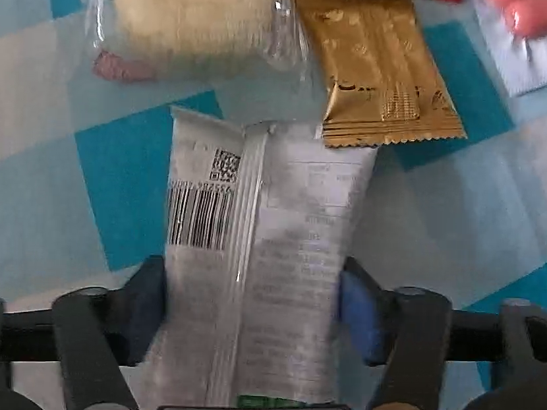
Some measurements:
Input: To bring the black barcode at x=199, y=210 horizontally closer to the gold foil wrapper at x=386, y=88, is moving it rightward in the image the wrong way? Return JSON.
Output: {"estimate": "no"}
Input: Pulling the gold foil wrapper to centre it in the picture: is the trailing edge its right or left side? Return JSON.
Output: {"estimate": "right"}
